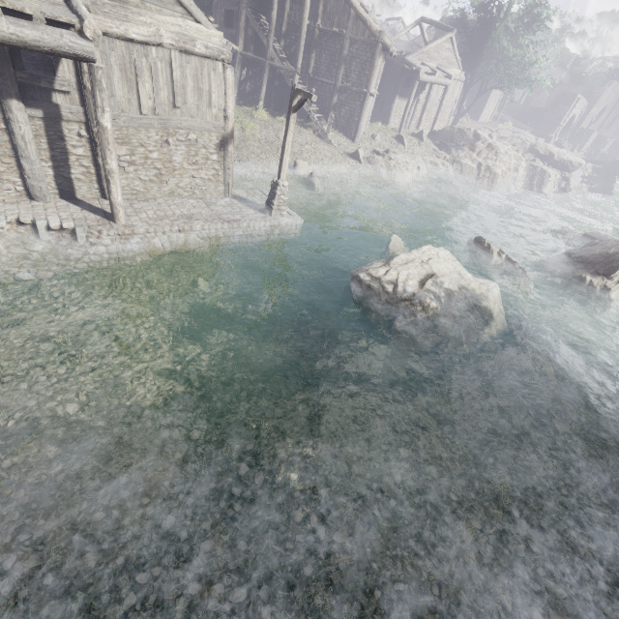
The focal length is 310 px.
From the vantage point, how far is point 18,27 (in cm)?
718

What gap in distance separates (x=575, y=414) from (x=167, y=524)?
448 inches

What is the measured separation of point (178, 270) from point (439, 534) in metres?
10.9

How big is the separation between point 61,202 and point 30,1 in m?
5.51

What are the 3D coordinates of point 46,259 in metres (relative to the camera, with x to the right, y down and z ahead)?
(-8.60, -1.63, 10.13)

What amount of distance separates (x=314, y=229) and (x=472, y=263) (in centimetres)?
818

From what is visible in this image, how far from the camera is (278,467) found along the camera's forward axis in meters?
6.70

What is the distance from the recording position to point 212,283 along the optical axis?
1127cm

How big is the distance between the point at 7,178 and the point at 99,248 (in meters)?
3.65

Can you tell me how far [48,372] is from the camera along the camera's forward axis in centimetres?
748

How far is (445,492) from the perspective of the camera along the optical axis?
6.84m

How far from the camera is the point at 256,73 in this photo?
25078mm

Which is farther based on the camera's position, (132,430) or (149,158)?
(149,158)

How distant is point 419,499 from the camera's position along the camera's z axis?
6.60 m

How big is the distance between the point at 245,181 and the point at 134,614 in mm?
17819

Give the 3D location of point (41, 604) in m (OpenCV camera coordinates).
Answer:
(-3.96, 4.34, 4.56)

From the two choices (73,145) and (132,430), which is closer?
(132,430)

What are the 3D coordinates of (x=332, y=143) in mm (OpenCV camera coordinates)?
(1766, -12888, 24047)

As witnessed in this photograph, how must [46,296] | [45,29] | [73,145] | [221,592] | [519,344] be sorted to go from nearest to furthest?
1. [221,592]
2. [45,29]
3. [46,296]
4. [73,145]
5. [519,344]

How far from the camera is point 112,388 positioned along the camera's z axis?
7480mm

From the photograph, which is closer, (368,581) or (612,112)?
(368,581)

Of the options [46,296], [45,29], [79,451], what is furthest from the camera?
[46,296]

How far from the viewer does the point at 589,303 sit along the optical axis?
48.9ft
